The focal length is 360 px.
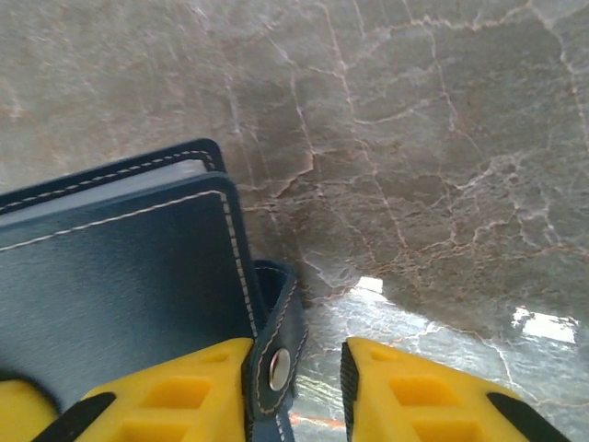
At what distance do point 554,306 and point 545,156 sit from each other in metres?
0.037

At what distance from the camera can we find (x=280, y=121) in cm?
10.2

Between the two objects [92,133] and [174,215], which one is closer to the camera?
[174,215]

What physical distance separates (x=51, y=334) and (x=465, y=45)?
11.0 centimetres

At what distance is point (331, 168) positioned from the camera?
0.329 ft

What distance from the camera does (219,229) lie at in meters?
0.086

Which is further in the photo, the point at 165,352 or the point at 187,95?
the point at 187,95

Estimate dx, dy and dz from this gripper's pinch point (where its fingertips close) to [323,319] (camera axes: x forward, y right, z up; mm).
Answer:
(25, 8, 2)

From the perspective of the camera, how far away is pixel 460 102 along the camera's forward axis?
0.267 ft

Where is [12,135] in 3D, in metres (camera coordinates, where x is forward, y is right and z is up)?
(0.163, -0.131, 0.038)

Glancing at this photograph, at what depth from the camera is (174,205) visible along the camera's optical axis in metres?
0.079

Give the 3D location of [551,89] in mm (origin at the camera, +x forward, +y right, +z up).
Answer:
(73, 52, 26)

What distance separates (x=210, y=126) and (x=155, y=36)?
33 millimetres

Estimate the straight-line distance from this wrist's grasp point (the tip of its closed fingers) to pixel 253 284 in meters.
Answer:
0.021

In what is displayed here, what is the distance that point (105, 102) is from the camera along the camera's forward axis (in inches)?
5.15

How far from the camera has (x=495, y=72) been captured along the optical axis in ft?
0.252

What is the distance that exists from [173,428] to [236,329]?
3.8 centimetres

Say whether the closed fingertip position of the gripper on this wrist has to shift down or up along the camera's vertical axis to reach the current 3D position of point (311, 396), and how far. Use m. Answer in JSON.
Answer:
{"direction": "down", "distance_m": 0.030}

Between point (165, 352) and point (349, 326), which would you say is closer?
point (165, 352)

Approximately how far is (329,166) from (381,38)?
34 millimetres

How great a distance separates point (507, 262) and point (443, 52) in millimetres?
52

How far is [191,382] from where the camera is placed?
7.0cm

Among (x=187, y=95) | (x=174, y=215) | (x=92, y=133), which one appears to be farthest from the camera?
(x=92, y=133)

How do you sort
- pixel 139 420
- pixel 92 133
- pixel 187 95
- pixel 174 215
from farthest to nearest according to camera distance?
pixel 92 133 > pixel 187 95 > pixel 174 215 > pixel 139 420

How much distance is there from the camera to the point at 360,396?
0.071m

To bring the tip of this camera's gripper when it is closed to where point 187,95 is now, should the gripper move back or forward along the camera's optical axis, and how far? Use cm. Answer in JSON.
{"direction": "forward", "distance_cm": 2.0}

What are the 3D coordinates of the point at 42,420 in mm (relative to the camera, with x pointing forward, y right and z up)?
(83, -59, -47)
